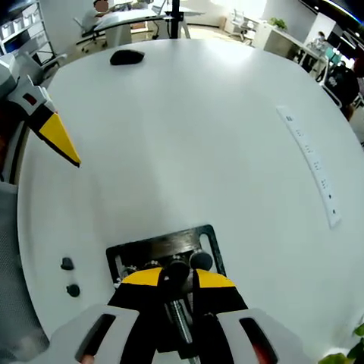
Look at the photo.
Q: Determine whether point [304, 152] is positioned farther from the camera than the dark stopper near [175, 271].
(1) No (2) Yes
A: (2)
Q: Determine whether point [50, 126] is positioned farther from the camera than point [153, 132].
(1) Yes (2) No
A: (2)
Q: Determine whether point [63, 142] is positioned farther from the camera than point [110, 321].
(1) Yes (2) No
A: (1)
